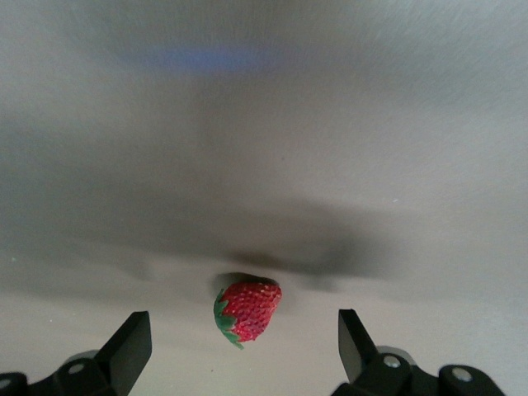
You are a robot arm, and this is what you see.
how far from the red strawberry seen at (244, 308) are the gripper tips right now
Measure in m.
about 0.004 m
